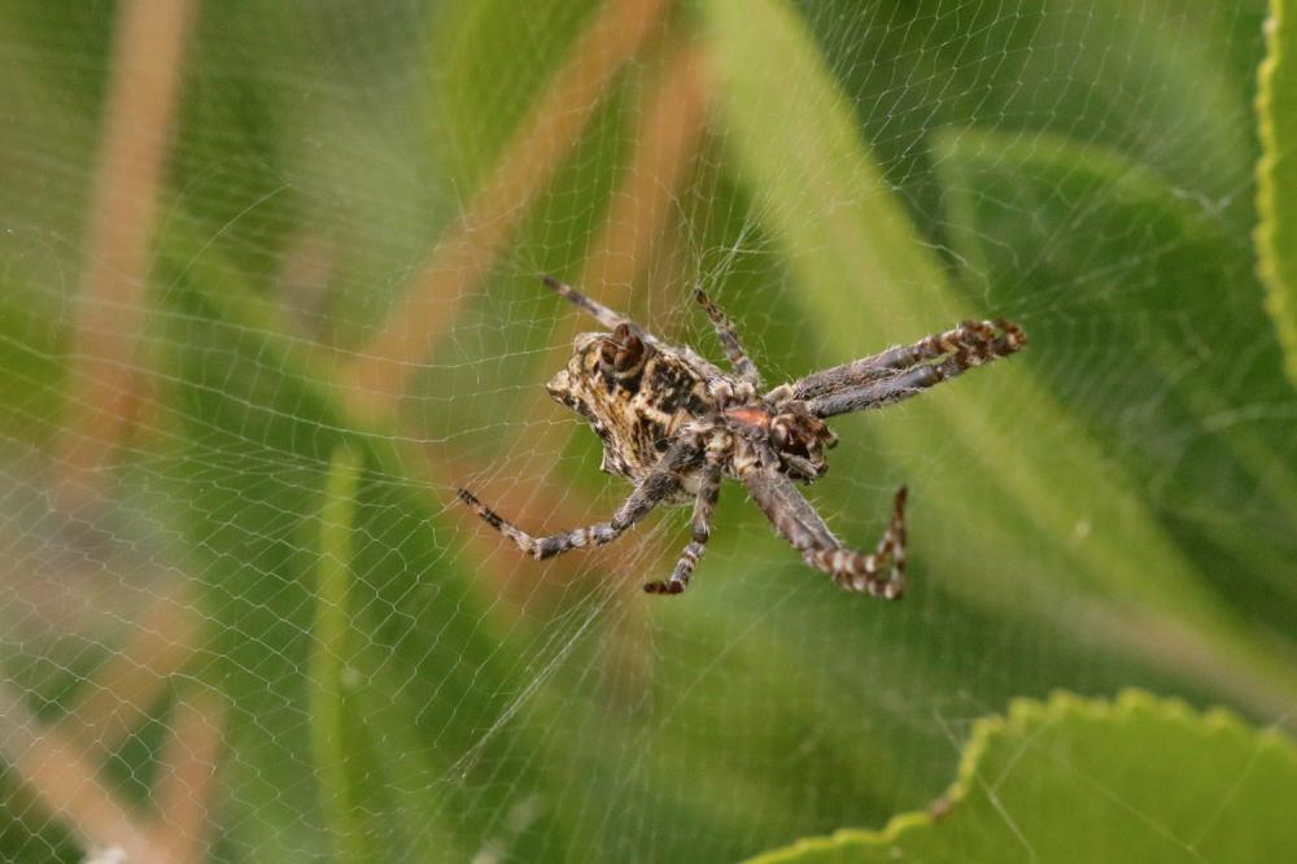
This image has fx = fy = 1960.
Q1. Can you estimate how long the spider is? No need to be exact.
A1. 1 inch

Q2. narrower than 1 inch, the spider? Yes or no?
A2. yes

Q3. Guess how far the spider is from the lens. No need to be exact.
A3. 4 inches

